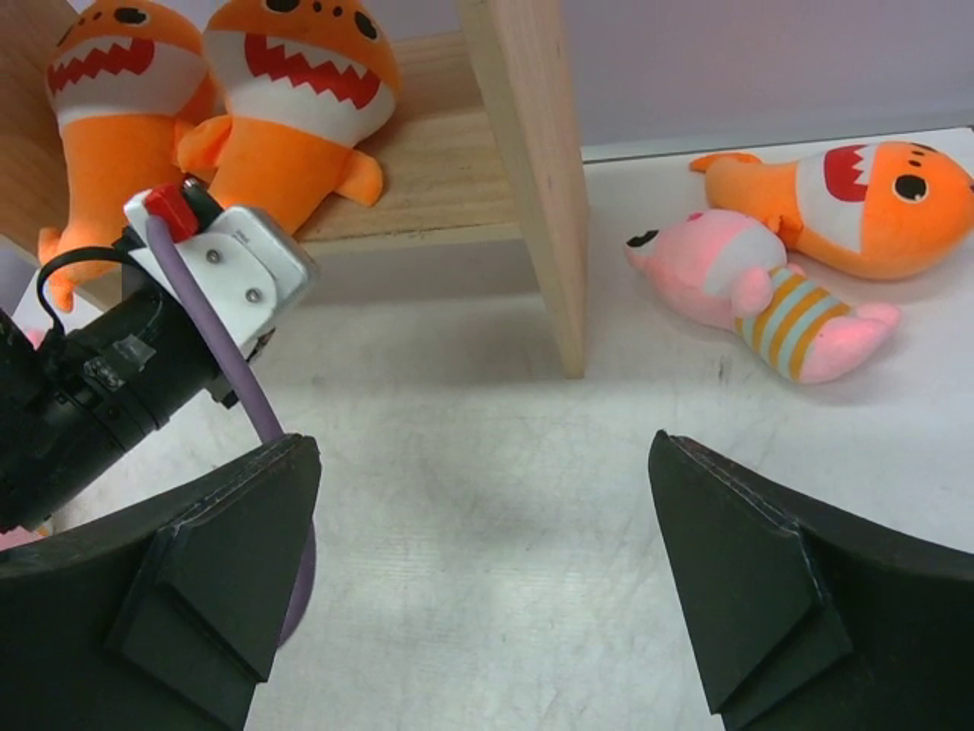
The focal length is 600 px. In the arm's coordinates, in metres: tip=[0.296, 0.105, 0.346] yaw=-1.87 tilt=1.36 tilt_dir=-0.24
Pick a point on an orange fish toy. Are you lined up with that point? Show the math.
Orange fish toy: pixel (130, 87)
Spot straight below the gripper: (607, 598)
Offset right in the picture ≈ -0.261 m
Offset up in the picture ≈ 0.296 m
Picture right, in the arm's axes = (cos(yaw), sin(yaw)) = (cos(-1.87), sin(-1.87)) = (-0.295, -0.956)
Picture up, in the arm's axes = (-sin(yaw), cos(yaw)) = (0.956, -0.295)
Move = offset right · picture right + offset up · picture up = -0.261 · (-0.295, -0.956) + 0.296 · (0.956, -0.295) = (0.360, 0.162) m
Goal = tip + move = (0.296, 0.105) + (0.360, 0.162) = (0.656, 0.267) m
Length of the move = √(0.360² + 0.162²) = 0.395 m
Lined up (within 0.02 m)? 0.395 ≥ 0.02, so no
